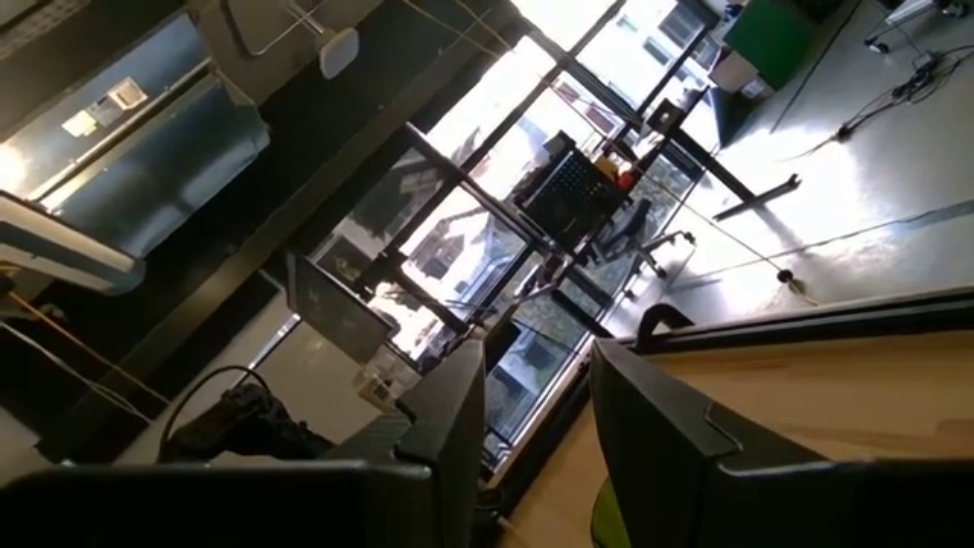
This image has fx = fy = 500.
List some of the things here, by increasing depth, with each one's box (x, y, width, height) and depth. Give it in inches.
- black monitor: [288, 253, 105, 111]; 52.4 in
- black mesh crate: [520, 148, 105, 103]; 99.9 in
- black cable: [219, 0, 38, 59]; 115.5 in
- black office chair: [590, 198, 105, 81]; 147.5 in
- green object: [724, 0, 92, 90]; 160.8 in

